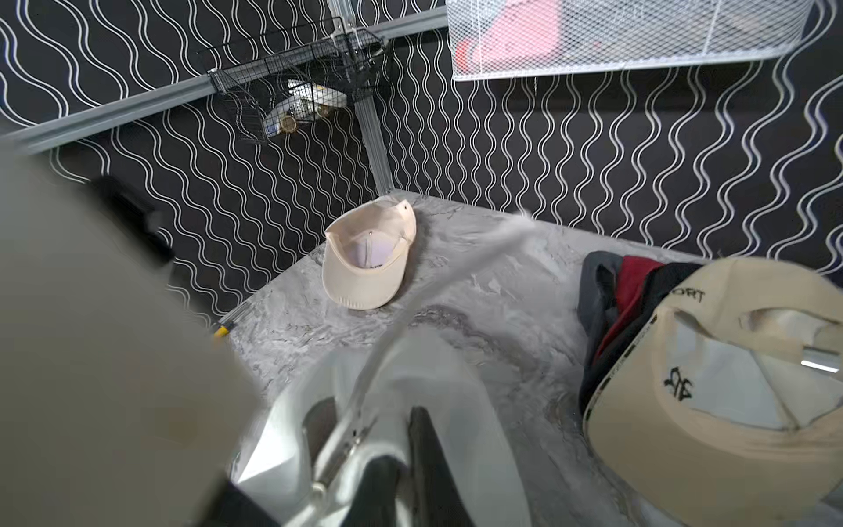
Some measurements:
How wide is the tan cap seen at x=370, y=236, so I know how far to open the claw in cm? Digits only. 17.8
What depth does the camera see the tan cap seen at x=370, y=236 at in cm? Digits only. 75.6
